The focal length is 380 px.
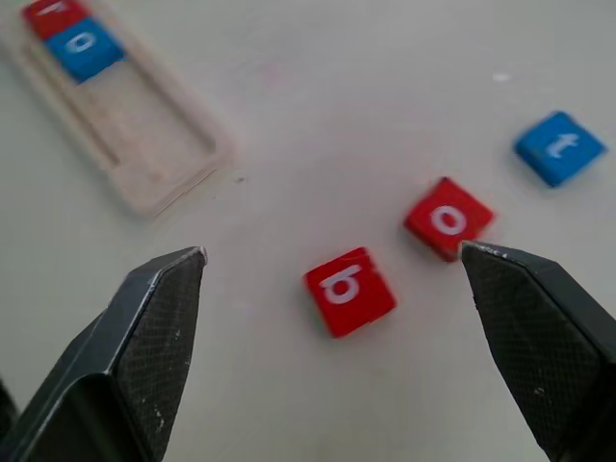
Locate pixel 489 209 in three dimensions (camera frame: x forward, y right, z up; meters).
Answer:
(0.173, 0.085, 0.010)

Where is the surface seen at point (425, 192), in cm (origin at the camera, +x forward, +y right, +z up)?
(18.5, 6.0, 1.9)

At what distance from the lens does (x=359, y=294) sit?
0.161 m

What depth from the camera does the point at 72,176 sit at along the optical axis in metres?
0.196

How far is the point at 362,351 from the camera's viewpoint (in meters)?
0.156

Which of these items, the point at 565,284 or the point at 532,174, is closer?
the point at 565,284

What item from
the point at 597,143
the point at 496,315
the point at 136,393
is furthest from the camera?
the point at 597,143

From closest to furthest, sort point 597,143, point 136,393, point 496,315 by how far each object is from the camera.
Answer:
point 136,393 < point 496,315 < point 597,143

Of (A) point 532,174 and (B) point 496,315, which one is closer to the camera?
(B) point 496,315

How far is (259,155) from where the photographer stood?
0.197 m

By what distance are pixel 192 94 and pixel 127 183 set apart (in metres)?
0.061

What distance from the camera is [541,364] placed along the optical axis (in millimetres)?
69

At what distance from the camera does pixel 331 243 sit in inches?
7.02

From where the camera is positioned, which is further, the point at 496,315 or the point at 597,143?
the point at 597,143

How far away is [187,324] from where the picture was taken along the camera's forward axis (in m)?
0.085

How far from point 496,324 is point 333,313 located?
0.262 ft

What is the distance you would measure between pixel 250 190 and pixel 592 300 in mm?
150

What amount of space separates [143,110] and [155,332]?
6.81 inches

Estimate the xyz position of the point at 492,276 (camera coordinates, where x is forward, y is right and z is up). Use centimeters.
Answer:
(8.7, 4.4, -1.1)

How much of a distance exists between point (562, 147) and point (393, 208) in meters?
0.088

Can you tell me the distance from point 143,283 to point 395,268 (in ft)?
0.407

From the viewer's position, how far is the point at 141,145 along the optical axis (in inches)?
7.81

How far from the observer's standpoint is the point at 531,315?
7.1 cm
